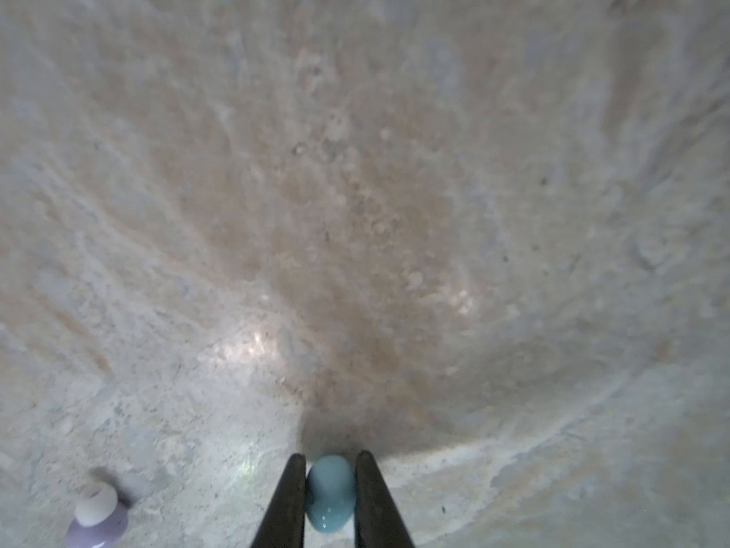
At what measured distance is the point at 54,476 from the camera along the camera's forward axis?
0.10 metres

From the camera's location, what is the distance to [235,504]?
103 millimetres

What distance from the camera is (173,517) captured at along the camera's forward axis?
0.11m

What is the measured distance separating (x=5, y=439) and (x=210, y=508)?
0.253 ft

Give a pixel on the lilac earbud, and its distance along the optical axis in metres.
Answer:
(97, 519), 0.091 metres

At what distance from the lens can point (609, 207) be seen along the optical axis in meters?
0.07

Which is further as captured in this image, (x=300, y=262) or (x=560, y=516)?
(x=560, y=516)

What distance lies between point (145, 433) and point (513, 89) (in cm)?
12.9

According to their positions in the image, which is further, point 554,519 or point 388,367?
point 554,519

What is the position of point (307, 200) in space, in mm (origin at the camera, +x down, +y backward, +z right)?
(-14, -65, -13)

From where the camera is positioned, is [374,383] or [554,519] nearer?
[374,383]

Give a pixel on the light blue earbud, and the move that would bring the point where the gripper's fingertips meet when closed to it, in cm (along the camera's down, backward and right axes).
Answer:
(330, 493), offset (-0.4, 1.5, 0.5)

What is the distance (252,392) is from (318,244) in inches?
1.85

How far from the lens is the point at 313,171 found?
6.3 centimetres

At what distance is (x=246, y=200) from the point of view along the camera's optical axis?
64mm

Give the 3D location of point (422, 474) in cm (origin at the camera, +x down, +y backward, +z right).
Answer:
(6.0, -9.8, 1.8)

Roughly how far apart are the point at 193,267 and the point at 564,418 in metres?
0.10

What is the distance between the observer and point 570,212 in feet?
0.23

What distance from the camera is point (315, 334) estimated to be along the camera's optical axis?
77 mm
